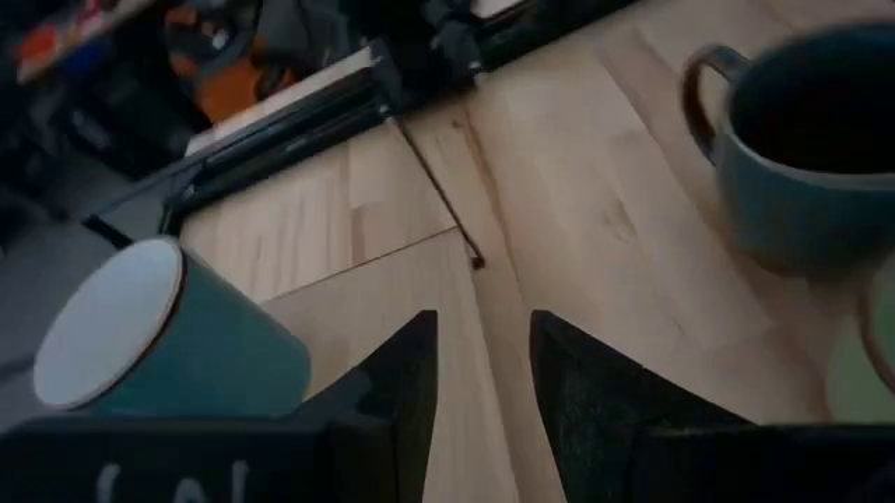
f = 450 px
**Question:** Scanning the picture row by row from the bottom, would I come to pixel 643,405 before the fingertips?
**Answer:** yes

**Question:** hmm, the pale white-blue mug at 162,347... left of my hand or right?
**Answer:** left

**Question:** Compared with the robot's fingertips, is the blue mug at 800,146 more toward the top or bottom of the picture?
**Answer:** top

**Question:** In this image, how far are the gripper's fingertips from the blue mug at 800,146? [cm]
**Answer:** 23.6 centimetres

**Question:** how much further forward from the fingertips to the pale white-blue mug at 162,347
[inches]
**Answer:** 3.2 inches

